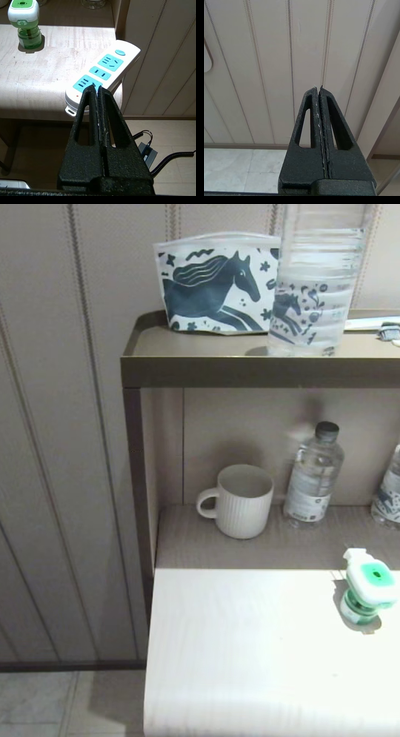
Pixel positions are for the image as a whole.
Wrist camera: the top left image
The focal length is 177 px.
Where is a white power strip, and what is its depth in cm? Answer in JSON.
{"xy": [102, 73], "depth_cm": 27.0}
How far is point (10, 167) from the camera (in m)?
0.91
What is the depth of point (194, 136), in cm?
104.9
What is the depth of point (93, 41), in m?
0.37
